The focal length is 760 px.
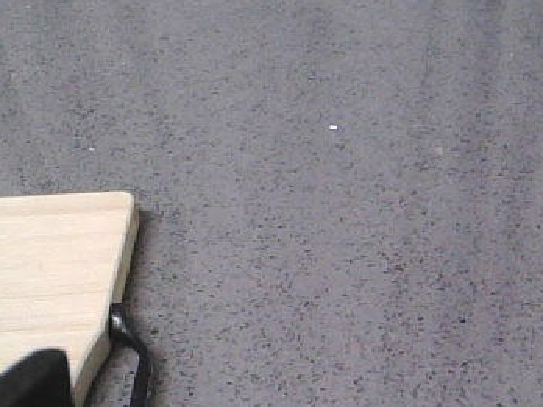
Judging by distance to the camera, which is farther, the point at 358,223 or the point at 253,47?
the point at 253,47

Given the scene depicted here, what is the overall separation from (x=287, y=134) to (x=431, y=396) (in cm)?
22.1

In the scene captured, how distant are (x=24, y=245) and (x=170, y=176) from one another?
9.9 centimetres

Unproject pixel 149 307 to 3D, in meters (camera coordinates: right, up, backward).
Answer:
(-0.060, -0.051, -0.389)

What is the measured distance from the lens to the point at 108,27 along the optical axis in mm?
636

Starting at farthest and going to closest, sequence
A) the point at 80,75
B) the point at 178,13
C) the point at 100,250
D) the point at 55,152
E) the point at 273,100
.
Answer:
1. the point at 178,13
2. the point at 80,75
3. the point at 273,100
4. the point at 55,152
5. the point at 100,250

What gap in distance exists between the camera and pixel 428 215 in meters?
0.428

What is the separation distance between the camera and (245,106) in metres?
0.531

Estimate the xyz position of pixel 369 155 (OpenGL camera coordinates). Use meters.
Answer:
(0.061, 0.031, -0.477)

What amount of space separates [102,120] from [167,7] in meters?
0.174

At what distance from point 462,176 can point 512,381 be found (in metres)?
0.152

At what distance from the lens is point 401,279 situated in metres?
0.390

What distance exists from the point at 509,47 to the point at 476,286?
265 millimetres

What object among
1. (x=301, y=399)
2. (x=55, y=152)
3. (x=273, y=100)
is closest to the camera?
(x=301, y=399)

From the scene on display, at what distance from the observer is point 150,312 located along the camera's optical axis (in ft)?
1.268

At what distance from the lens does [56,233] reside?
411mm

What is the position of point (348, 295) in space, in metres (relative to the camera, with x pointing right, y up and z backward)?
(0.039, -0.047, -0.384)

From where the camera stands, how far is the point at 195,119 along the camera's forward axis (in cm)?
52.2

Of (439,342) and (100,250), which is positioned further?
(100,250)

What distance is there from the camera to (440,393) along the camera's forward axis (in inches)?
13.12

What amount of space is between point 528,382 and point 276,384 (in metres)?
0.113

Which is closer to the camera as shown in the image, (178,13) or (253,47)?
(253,47)

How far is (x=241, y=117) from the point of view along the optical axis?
521mm
